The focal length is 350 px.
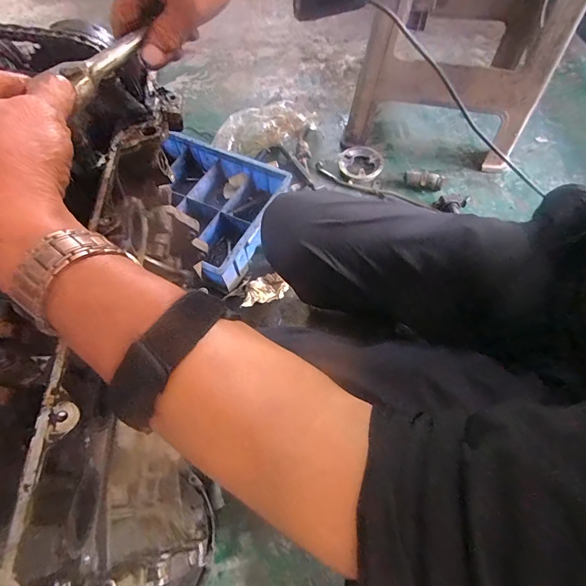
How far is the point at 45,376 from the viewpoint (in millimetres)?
211

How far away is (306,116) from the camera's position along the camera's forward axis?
1001mm

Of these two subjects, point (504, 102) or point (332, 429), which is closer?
point (332, 429)

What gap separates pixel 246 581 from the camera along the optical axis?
55.7 cm

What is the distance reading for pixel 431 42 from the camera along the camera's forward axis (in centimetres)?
120.9

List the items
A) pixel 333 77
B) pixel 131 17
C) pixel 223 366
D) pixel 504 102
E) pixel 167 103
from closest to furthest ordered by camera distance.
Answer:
pixel 223 366 < pixel 131 17 < pixel 167 103 < pixel 504 102 < pixel 333 77

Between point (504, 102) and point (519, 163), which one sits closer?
point (504, 102)

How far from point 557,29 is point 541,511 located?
33.07 inches

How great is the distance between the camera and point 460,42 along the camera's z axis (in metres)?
1.217

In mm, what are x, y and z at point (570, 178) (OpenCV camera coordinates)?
(702, -291, 883)

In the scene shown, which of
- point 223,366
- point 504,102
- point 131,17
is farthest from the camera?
point 504,102

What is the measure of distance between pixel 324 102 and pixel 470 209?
0.585 m

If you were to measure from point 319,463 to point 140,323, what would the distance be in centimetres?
10.0

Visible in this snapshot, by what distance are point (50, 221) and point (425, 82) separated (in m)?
0.869

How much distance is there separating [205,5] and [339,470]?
325 millimetres

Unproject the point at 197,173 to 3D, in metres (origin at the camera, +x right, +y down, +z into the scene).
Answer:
(-0.240, -0.302, 0.884)

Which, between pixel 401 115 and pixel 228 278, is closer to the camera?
pixel 228 278

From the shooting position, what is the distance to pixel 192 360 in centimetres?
15.4

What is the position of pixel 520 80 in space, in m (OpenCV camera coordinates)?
(0.490, -0.458, 0.749)

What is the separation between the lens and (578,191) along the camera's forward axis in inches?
15.30

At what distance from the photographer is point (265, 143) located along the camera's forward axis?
3.176 feet

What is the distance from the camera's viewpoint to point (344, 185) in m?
0.929

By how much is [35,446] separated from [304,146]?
36.69 inches
